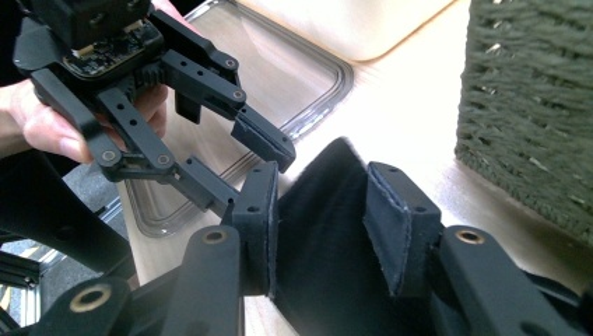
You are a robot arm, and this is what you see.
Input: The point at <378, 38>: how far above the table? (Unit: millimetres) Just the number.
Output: 19
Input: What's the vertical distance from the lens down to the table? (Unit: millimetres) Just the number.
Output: 160
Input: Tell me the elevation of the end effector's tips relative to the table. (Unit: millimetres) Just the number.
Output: 66
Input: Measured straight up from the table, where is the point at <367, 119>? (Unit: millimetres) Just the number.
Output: 0
